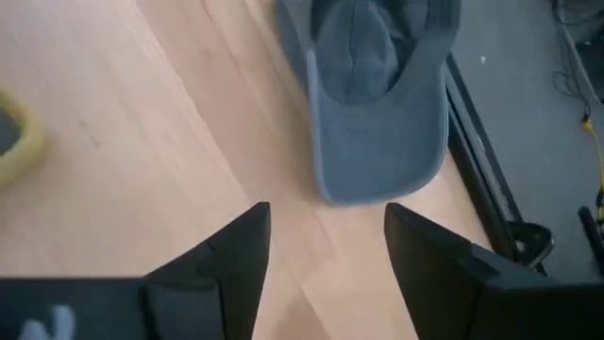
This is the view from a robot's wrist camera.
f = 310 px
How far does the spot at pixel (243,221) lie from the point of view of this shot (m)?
~0.086 meters
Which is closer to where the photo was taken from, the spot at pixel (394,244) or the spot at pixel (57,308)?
the spot at pixel (57,308)
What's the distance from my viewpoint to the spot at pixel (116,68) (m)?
~0.229 meters
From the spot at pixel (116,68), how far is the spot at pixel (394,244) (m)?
~0.235 meters
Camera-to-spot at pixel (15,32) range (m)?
~0.204 meters
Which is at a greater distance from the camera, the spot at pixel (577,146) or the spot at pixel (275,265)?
the spot at pixel (577,146)
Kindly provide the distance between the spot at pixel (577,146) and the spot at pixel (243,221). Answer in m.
~3.093 meters
